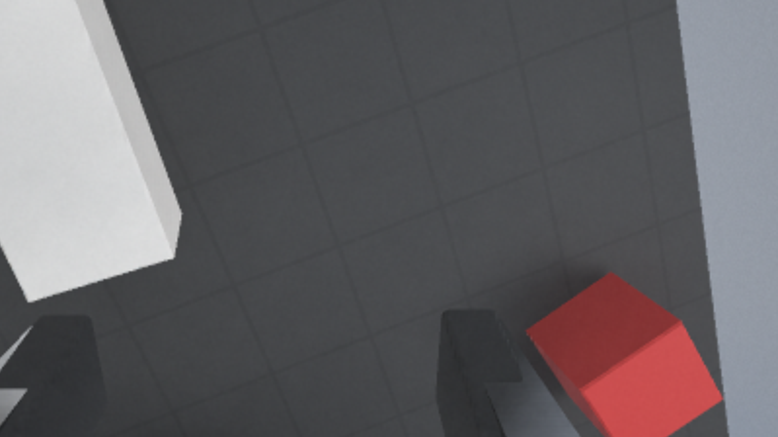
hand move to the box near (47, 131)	Left by 5.2 cm, then up by 2.4 cm, then forward by 4.8 cm
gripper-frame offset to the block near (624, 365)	Right by 9.8 cm, then down by 5.2 cm, then forward by 6.3 cm
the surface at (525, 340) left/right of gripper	Right
